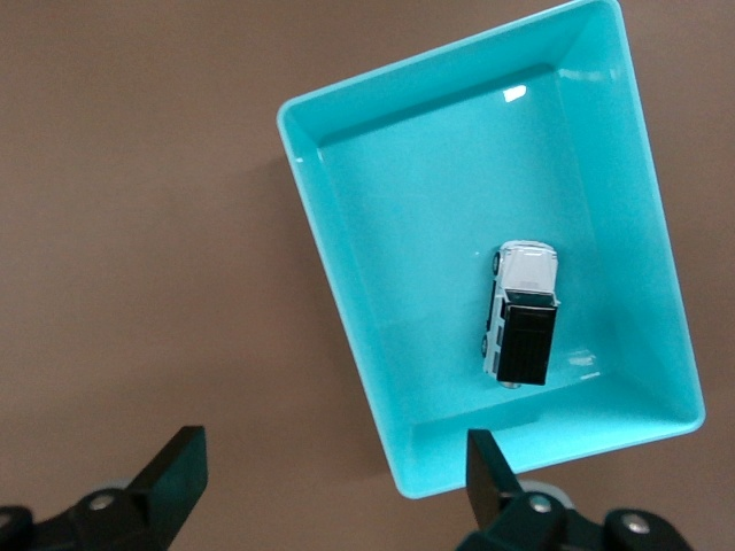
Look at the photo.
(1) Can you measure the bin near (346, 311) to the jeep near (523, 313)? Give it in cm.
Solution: 15.1 centimeters
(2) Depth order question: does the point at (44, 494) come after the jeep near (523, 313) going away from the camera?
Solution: yes
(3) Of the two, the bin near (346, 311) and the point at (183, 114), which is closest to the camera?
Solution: the bin near (346, 311)
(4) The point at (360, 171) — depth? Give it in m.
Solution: 0.414 meters
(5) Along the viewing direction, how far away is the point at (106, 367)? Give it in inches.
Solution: 18.2 inches
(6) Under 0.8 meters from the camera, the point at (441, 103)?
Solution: yes
